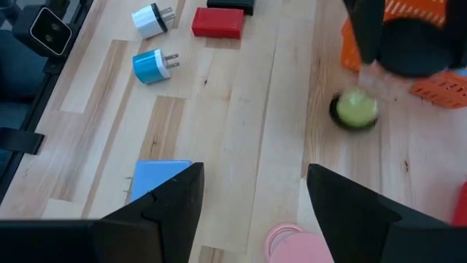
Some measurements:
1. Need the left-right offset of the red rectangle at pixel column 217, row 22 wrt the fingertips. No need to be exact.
Left: 3 cm.
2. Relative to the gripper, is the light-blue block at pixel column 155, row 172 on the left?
Yes.
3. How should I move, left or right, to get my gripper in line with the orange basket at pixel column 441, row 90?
Right.
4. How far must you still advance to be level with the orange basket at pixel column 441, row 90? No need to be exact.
13 cm.
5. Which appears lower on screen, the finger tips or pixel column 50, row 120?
The finger tips.
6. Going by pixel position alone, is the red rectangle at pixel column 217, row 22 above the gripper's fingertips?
Yes.
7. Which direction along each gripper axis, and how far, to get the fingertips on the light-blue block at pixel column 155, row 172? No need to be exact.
Left: 9 cm, then down: 6 cm, then forward: 11 cm.
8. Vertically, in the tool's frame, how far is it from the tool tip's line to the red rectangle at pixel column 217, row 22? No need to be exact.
Up: 8 cm.
